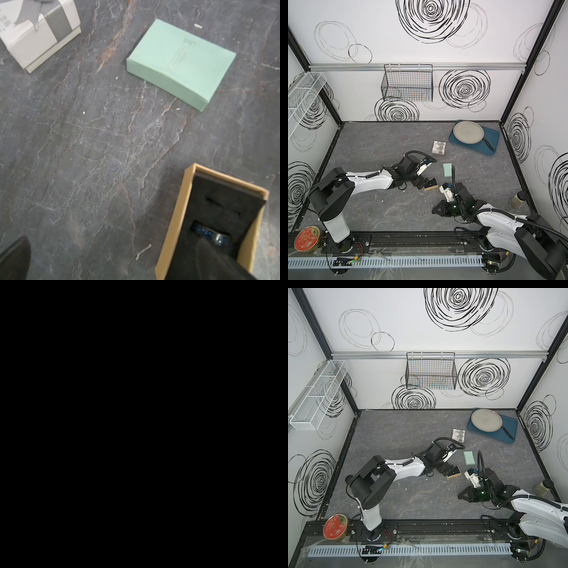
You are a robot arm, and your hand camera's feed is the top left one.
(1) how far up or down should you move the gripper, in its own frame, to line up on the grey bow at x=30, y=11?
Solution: 0.119 m up
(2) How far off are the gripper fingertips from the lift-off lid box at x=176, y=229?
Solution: 0.044 m
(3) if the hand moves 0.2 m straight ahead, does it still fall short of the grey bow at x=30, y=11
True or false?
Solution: false
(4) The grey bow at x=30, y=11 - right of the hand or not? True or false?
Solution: false
